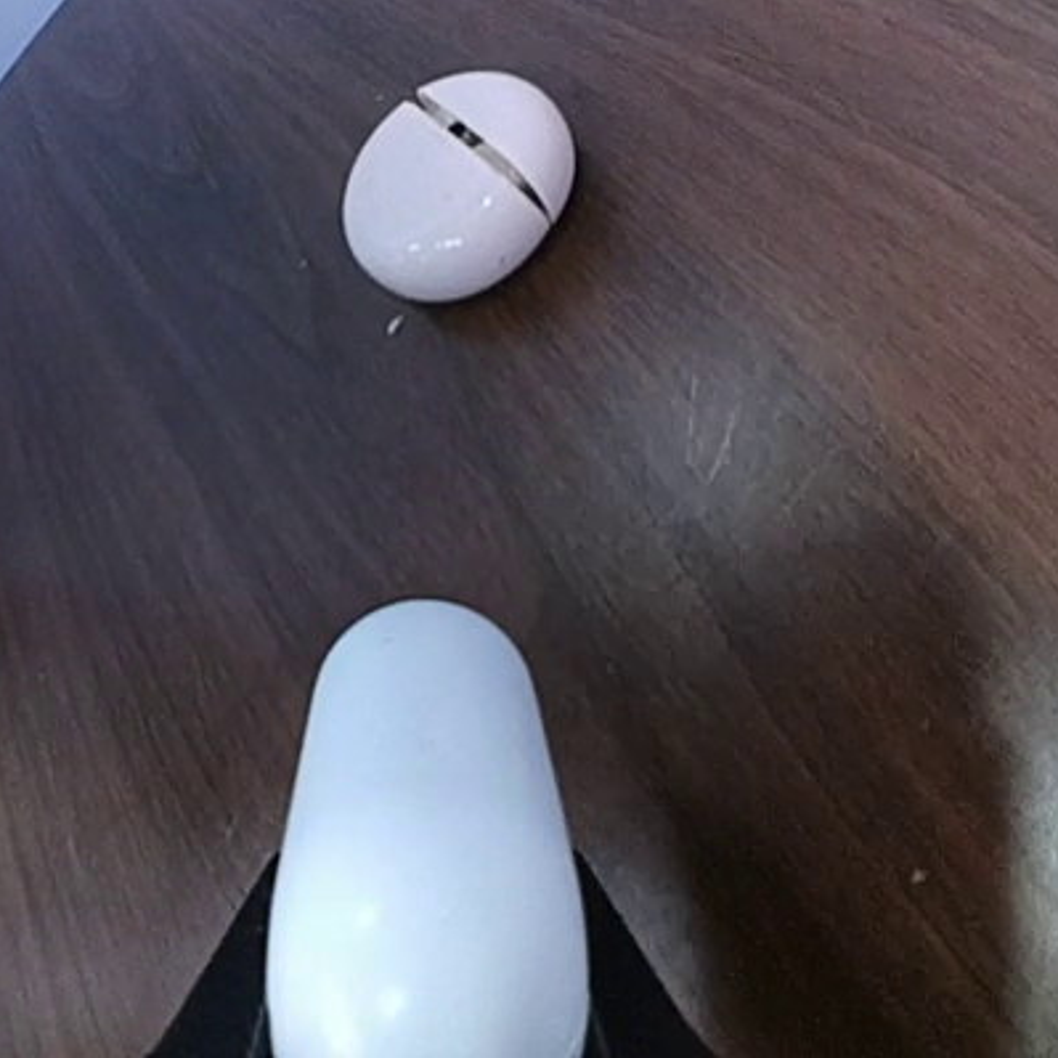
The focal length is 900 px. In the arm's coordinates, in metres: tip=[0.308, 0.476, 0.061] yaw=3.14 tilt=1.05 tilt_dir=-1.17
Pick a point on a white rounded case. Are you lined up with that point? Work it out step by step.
White rounded case: at (422, 804)
Where the gripper would land if lowered vertically: (585, 885)
Gap right in the picture ≈ 0.016 m (measured parallel to the ground, though from here the point appears left of the landing spot)
Gap up in the picture ≈ 0.009 m
Picture right, in the arm's axes = (cos(yaw), sin(yaw)) = (cos(3.14), sin(3.14)) = (-1.000, 0.002)
Picture up, in the arm's axes = (-sin(yaw), cos(yaw)) = (-0.002, -1.000)
Move = gap right × picture right + gap up × picture up = 0.016 × (-1.000, 0.002) + 0.009 × (-0.002, -1.000) = (-0.016, -0.009) m
Target = tip + move = (0.308, 0.476) + (-0.016, -0.009) = (0.292, 0.467) m
Length of the move = √((-0.016)² + (-0.009)²) = 0.018 m
Lined up (within 0.02 m)? 0.018 < 0.02, so yes
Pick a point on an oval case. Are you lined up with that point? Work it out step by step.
Oval case: at (462, 184)
Where the gripper would land if lowered vertically: (585, 885)
Gap right in the picture ≈ -0.001 m
Gap up in the picture ≈ 0.122 m
Picture right, in the arm's axes = (cos(yaw), sin(yaw)) = (cos(3.14), sin(3.14)) = (-1.000, 0.002)
Picture up, in the arm's axes = (-sin(yaw), cos(yaw)) = (-0.002, -1.000)
Move = gap right × picture right + gap up × picture up = -0.001 × (-1.000, 0.002) + 0.122 × (-0.002, -1.000) = (0.001, -0.122) m
Target = tip + move = (0.308, 0.476) + (0.001, -0.122) = (0.309, 0.354) m
Length of the move = √(0.001² + (-0.122)²) = 0.122 m
Lined up (within 0.02 m)? 0.122 ≥ 0.02, so no
